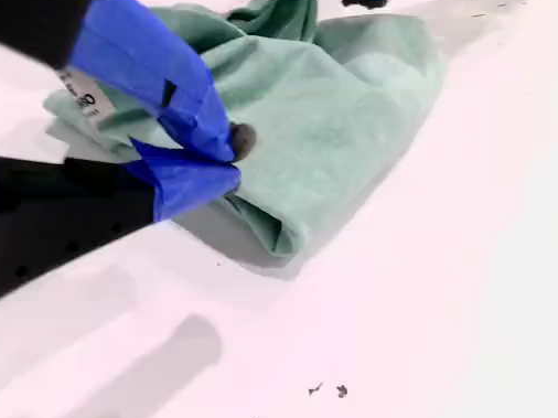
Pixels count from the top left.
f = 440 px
Give the depth of the white worktop at (427, 317) relative to the camera. Roughly is fine. Tell me briefly.
Estimated at 114mm.
At what distance from the camera does the spot at (412, 364) appear? Roughly is fine. Answer in a sentence.
The spot at (412, 364) sits about 106mm away.
Taking the spot at (247, 372) as the closer one, how much farther is the spot at (436, 257)? Roughly is fine. Tell me briefly.
Roughly 20mm.
Of the spot at (467, 193) and the spot at (397, 344), which sits deeper in the scene? Answer in a sentence.
The more distant is the spot at (467, 193).
